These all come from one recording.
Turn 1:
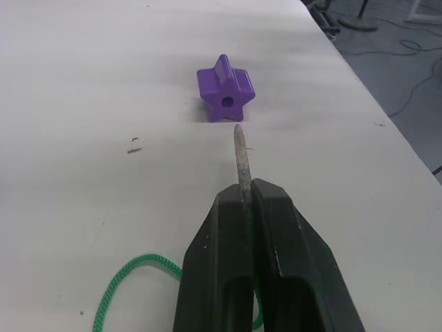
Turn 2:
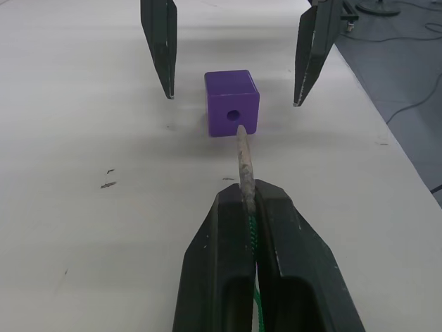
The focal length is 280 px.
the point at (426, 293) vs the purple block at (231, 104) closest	the point at (426, 293)
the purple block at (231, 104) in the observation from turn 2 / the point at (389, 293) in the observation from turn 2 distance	113 mm
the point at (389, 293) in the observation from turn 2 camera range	105 mm
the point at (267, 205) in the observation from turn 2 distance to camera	75 mm
